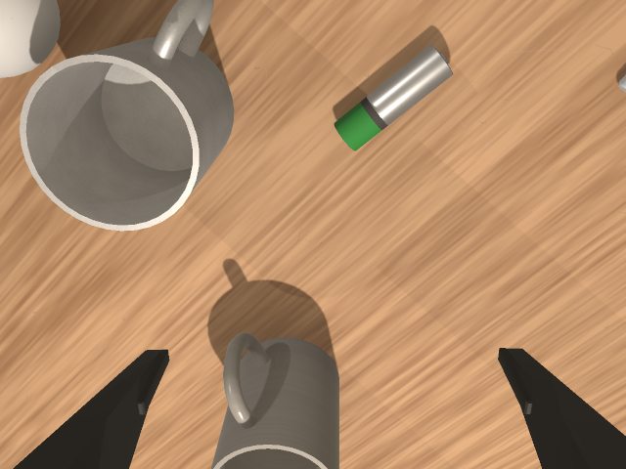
<question>Estimate, in the real 3D scene, the distance from pixel (70,395) to the battery seen at (393,98). Report lengths in cm. Round it. Just the number.</question>
<answer>33</answer>
<question>For the battery seen at (393,98) and pixel (70,395), which is farther from the camera?</question>
<answer>pixel (70,395)</answer>
<question>How far is pixel (148,153) away from the mug seen at (129,124) (cm)? Round it. Just the number.</question>
<answer>2</answer>
<question>Measure the straight-line distance from pixel (427,68) to pixel (425,143). Report lengths in cm. Round it. Just the number.</question>
<answer>5</answer>
<question>For this photo, is the mug seen at (129,124) or pixel (210,429) closer to the camera?</question>
<answer>mug seen at (129,124)</answer>
<question>Estimate the camera's range to pixel (552,330). Report lengths in cm. Round it. Just the number.</question>
<answer>39</answer>
<question>Tell me the distance between the camera and pixel (425,143). Report lengths in cm. Round it. Just the number.</question>
<answer>34</answer>
<question>Can you tell how far pixel (478,13) is from the camera (cm)? Round it. Just the number.</question>
<answer>31</answer>
